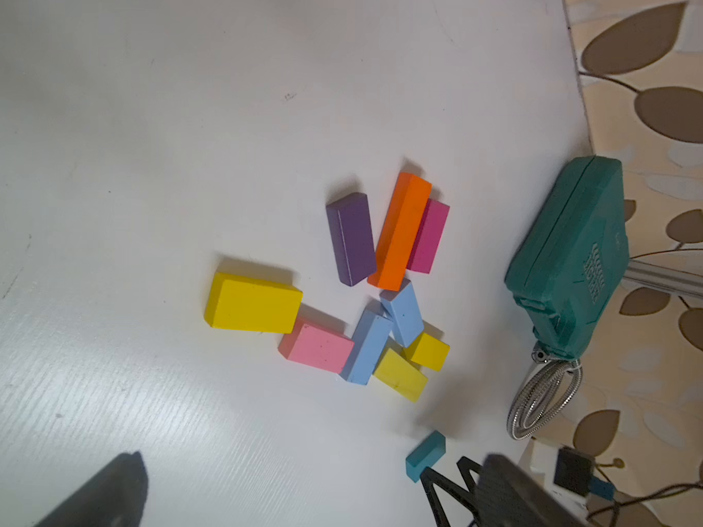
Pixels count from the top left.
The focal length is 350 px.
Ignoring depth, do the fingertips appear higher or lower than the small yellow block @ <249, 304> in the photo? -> lower
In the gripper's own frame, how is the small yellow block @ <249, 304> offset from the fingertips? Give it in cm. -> 3.9 cm left, 2.5 cm down, 12.4 cm forward
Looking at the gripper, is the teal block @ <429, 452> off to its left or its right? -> right
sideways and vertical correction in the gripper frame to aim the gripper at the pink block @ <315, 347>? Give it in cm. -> 0.2 cm right, 7.5 cm down
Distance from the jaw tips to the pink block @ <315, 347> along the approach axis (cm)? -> approx. 14.8 cm
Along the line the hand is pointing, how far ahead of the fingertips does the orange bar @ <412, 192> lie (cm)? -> approx. 21.2 cm
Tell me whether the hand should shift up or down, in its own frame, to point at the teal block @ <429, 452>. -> down
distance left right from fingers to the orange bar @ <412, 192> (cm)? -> 7.9 cm right
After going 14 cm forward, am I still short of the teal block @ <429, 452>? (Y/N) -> Y
